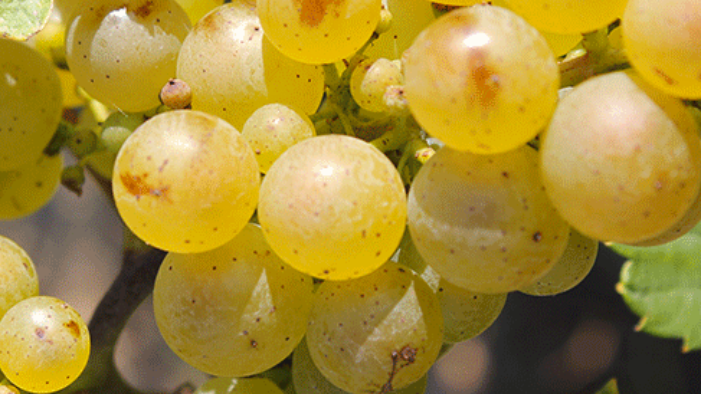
the ripe grape at (232, 305) width, estimated (cm) = 1.5
